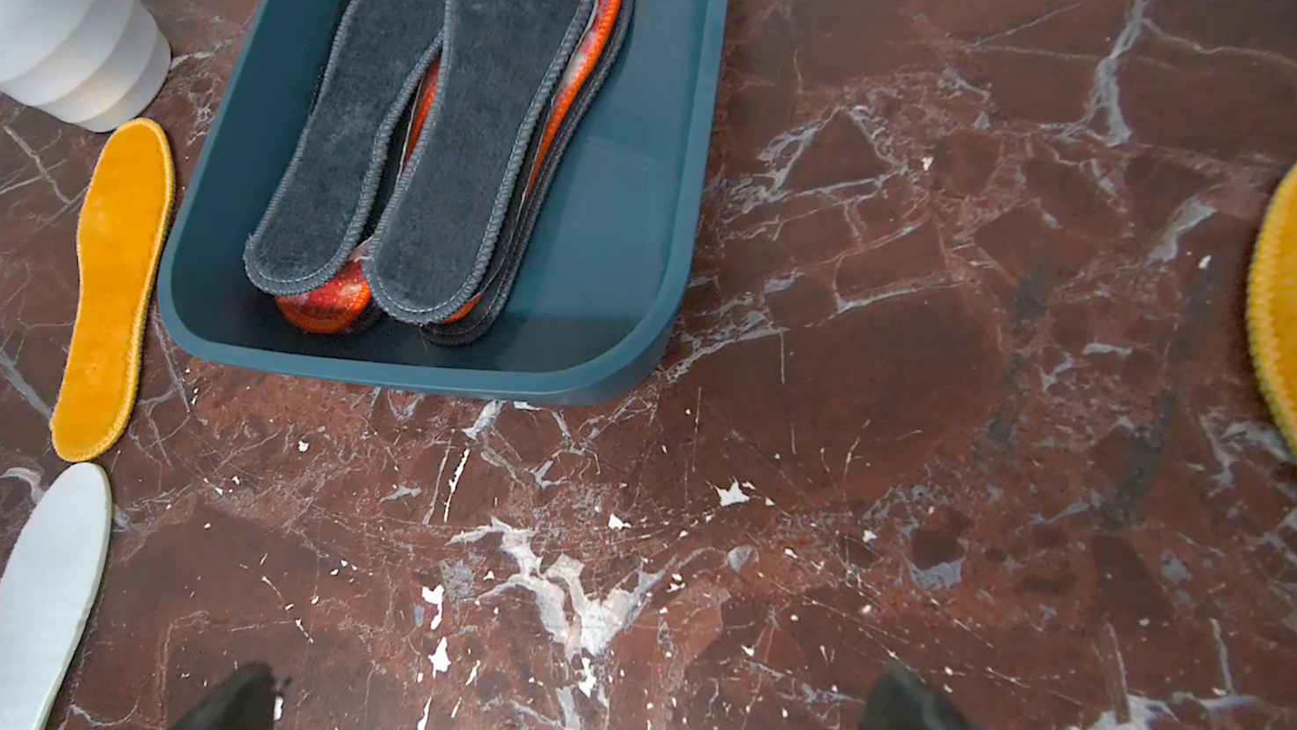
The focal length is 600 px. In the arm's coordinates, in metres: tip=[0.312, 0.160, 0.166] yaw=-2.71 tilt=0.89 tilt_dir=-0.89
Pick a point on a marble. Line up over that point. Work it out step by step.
Marble: pixel (947, 460)
Going straight down, the gripper lands at: (685, 648)
Offset right in the picture ≈ 0.104 m
Offset up in the picture ≈ 0.063 m
Picture right, in the arm's axes = (cos(yaw), sin(yaw)) = (cos(-2.71), sin(-2.71)) = (-0.908, -0.418)
Picture up, in the arm's axes = (-sin(yaw), cos(yaw)) = (0.418, -0.908)
Move = offset right × picture right + offset up × picture up = 0.104 × (-0.908, -0.418) + 0.063 × (0.418, -0.908) = (-0.068, -0.101) m
Target = tip + move = (0.312, 0.160) + (-0.068, -0.101) = (0.244, 0.059) m
Distance to move = √((-0.068)² + (-0.101)²) = 0.122 m
Already lined up (within 0.02 m)? 0.122 ≥ 0.02, so no
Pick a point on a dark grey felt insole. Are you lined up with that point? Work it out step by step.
Dark grey felt insole: pixel (312, 224)
Going straight down, the gripper lands at: (685, 648)
Offset right in the picture ≈ -0.170 m
Offset up in the picture ≈ 0.179 m
Picture right, in the arm's axes = (cos(yaw), sin(yaw)) = (cos(-2.71), sin(-2.71)) = (-0.908, -0.418)
Picture up, in the arm's axes = (-sin(yaw), cos(yaw)) = (0.418, -0.908)
Move = offset right × picture right + offset up × picture up = -0.170 × (-0.908, -0.418) + 0.179 × (0.418, -0.908) = (0.229, -0.091) m
Target = tip + move = (0.312, 0.160) + (0.229, -0.091) = (0.541, 0.069) m
Distance to move = √(0.229² + (-0.091)²) = 0.246 m
Lined up (within 0.02 m)? 0.246 ≥ 0.02, so no
